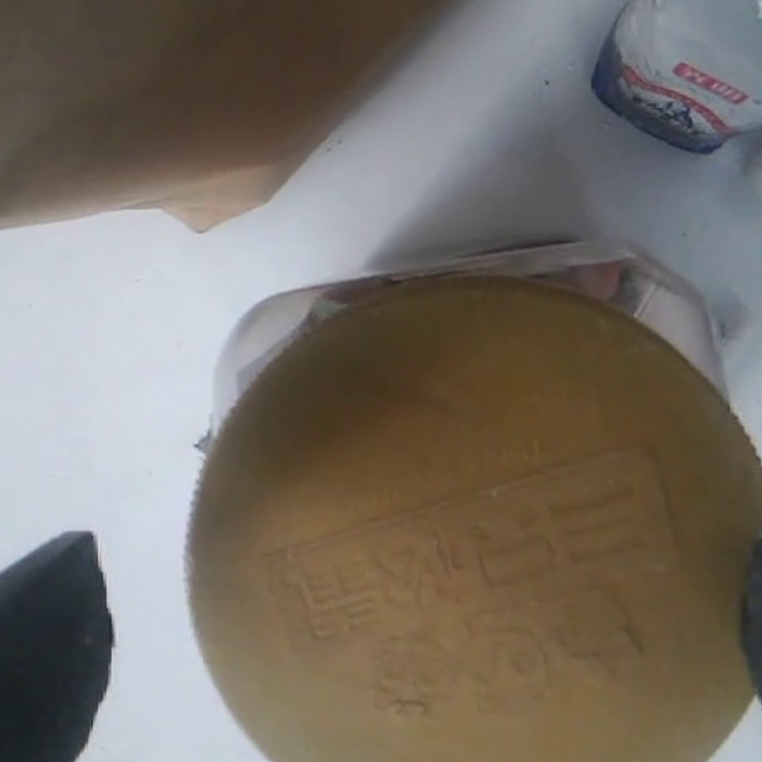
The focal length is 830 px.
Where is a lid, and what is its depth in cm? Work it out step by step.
Position in the image: (470, 541)
Edge pixels: (188, 543), (752, 543)
Size in the image = 752 − 188 = 564 px
Actual size ≈ 7.9 cm
Distance = focal length × actual size ÷ size in the image = 830 × 7.9 ÷ 564 = 11.6 cm
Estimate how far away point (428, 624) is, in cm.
11.8
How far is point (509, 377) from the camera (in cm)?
11.4
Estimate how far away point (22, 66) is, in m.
0.117
